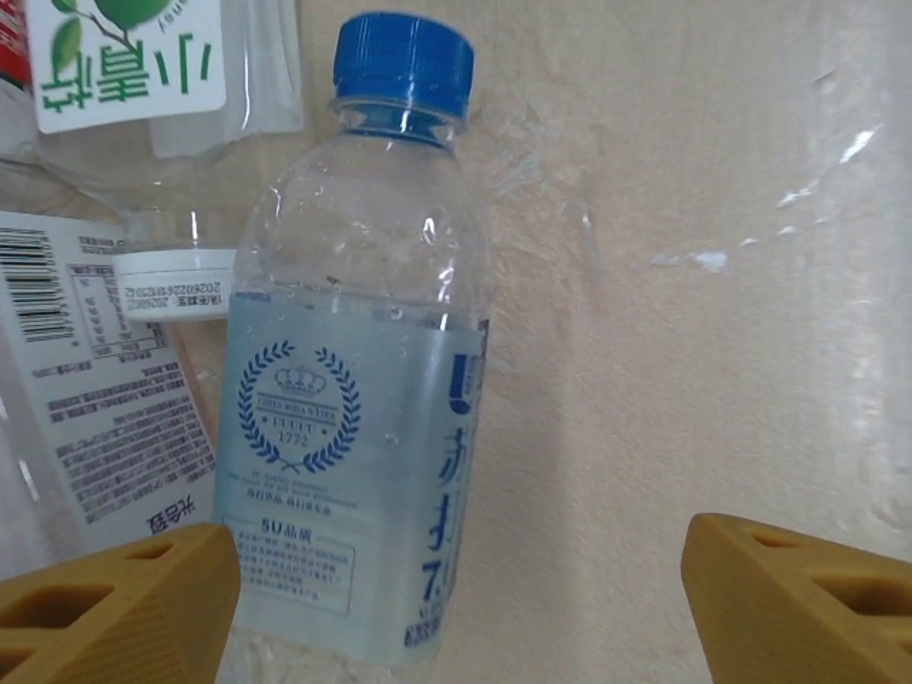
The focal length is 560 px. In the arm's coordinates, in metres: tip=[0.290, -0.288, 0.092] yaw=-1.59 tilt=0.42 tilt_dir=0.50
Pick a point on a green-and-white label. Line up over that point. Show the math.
Green-and-white label: at (111, 60)
Spot straight below the gripper: (508, 432)
Gap right in the picture: about -0.090 m
Gap up in the picture: about 0.095 m
Picture right, in the arm's axes = (cos(yaw), sin(yaw)) = (cos(-1.59), sin(-1.59)) = (-0.019, -1.000)
Picture up, in the arm's axes = (-sin(yaw), cos(yaw)) = (1.000, -0.019)
Move = gap right * picture right + gap up * picture up = -0.090 * (-0.019, -1.000) + 0.095 * (1.000, -0.019) = (0.097, 0.088) m
Goal = tip + move = (0.290, -0.288) + (0.097, 0.088) = (0.387, -0.200) m
Length of the move = sqrt(0.097^2 + 0.088^2) = 0.131 m
Lined up already (within 0.02 m)? 0.131 >= 0.02, so no
